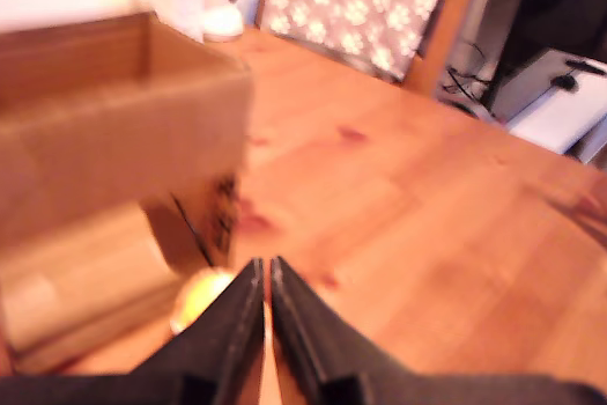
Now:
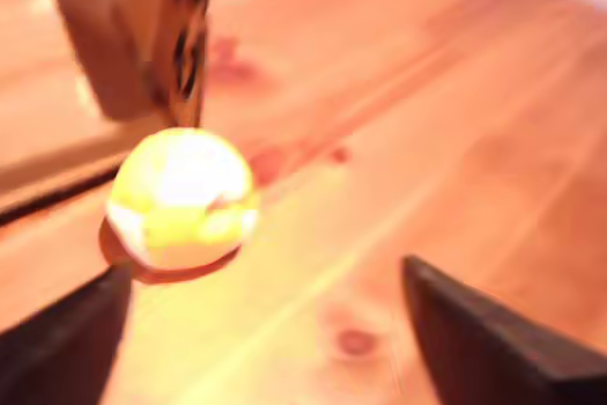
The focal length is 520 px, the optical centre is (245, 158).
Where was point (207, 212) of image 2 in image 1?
hidden
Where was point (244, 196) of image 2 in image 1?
hidden
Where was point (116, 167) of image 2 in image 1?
[176, 298]
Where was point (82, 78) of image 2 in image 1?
[152, 239]
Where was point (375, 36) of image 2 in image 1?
[355, 188]
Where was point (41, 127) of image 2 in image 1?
[128, 274]
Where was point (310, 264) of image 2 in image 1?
hidden
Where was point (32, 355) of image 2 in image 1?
on the gripper
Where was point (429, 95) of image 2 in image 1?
[396, 232]
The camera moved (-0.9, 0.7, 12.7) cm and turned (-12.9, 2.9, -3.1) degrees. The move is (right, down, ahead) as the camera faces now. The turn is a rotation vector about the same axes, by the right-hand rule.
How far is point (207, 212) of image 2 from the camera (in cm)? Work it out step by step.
In image 1: hidden, so can't triangulate
Depth ≈ 19.0 cm
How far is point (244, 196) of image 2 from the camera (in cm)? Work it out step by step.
In image 1: hidden, so can't triangulate
Depth ≈ 20.0 cm
